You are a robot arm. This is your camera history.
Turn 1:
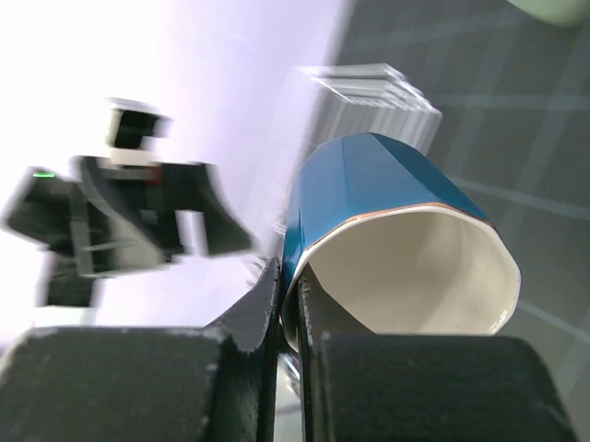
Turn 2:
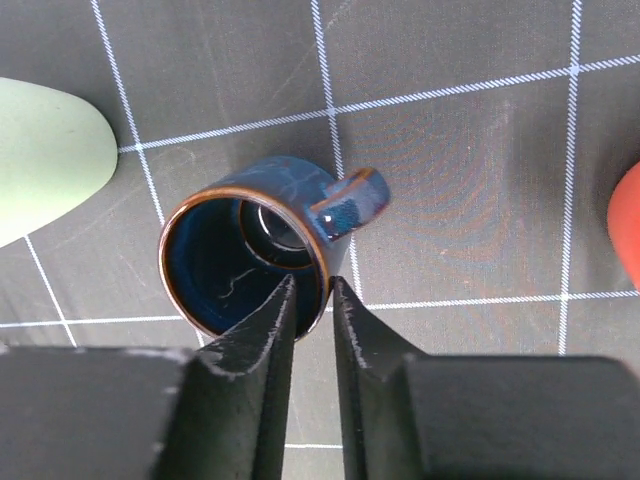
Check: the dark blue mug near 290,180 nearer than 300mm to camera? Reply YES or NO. YES.
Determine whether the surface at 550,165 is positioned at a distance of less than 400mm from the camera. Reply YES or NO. YES.
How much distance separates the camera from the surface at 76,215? About 240mm.
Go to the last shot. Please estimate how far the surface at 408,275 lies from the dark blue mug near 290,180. About 94mm.
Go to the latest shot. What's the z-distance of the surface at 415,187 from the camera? About 193mm.
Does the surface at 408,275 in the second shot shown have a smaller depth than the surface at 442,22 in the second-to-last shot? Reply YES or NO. YES.
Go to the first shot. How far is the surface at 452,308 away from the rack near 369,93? About 609mm.
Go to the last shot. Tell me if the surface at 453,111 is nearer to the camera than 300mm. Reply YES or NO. YES.
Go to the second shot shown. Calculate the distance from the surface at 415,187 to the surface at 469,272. About 54mm.
